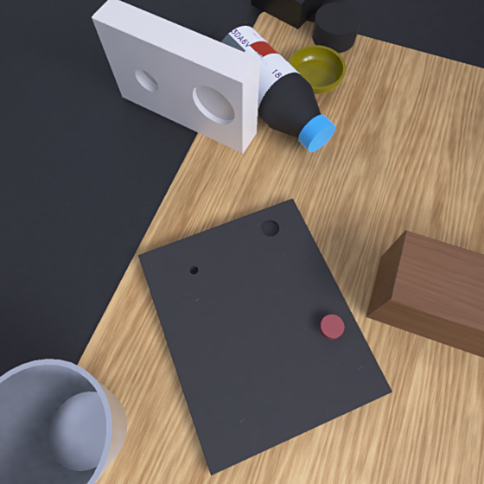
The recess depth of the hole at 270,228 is 0.5 cm.
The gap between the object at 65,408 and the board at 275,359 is 4.2 cm.
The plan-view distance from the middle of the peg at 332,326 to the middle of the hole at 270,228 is 9.2 cm.
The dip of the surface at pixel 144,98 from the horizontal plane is 90 deg.
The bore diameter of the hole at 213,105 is 4.0 cm.
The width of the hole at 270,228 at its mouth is 1.5 cm.
